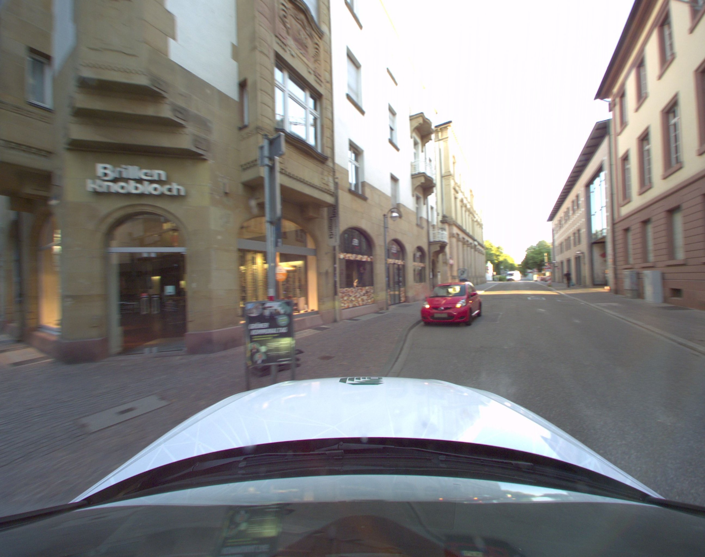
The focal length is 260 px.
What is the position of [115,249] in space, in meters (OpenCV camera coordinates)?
(-5.12, -0.57, 5.58)

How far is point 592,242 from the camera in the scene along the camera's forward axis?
79.9 feet

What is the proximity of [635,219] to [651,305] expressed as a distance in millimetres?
5860

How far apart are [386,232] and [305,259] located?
520 cm

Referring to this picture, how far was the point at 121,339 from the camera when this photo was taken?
237 inches

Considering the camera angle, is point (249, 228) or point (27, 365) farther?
point (249, 228)

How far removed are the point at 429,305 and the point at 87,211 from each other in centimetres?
899

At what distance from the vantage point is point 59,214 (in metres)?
6.50

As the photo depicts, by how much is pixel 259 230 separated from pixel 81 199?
487 centimetres

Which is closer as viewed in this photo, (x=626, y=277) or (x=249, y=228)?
(x=249, y=228)

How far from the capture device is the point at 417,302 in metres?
16.3

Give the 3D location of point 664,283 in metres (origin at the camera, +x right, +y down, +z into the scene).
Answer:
(13.74, 0.28, 11.82)

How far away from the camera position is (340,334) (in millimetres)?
9217

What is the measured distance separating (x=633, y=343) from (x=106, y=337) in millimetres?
11287

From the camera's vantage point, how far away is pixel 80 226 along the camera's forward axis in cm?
524

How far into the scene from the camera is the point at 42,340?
6621 millimetres

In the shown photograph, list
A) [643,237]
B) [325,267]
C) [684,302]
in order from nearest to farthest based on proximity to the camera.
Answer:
[325,267]
[684,302]
[643,237]

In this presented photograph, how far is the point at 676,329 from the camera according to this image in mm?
6922

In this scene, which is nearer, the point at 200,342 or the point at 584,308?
the point at 200,342

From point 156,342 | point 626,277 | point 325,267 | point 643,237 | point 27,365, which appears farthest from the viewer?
point 626,277

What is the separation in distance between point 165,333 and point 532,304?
1626 cm

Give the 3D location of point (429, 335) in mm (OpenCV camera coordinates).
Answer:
(1995, 1608, 7359)

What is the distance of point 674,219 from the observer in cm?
1134
